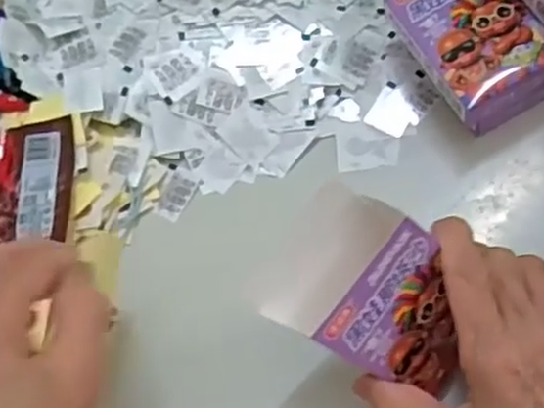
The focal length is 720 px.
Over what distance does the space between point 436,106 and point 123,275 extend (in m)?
0.21

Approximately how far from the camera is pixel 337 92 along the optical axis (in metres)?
0.44

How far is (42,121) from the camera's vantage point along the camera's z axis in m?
0.45

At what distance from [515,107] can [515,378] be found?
7.01 inches

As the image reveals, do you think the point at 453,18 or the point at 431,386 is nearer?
the point at 431,386

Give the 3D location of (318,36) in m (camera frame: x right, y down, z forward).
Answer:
(0.029, -0.102, 0.439)

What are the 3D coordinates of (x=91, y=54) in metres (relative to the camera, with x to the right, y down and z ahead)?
(-0.108, -0.092, 0.464)

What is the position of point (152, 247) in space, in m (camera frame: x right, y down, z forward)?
(-0.067, 0.025, 0.435)

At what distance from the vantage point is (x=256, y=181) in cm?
43.7

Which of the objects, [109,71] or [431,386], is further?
[109,71]

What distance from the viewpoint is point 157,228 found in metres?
0.44

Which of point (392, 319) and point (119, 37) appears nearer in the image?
point (392, 319)

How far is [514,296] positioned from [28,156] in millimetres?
285

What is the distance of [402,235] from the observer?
305 millimetres

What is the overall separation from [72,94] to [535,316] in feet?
0.98

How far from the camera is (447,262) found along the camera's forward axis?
31.0cm

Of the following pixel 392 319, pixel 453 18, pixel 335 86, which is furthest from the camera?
pixel 335 86

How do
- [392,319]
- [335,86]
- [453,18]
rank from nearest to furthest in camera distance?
1. [392,319]
2. [453,18]
3. [335,86]

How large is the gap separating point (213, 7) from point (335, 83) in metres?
0.09

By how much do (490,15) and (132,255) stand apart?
24.7 centimetres

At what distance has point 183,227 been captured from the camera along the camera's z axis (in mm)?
437

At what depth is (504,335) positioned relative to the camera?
29.0 cm

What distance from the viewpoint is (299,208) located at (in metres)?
0.43
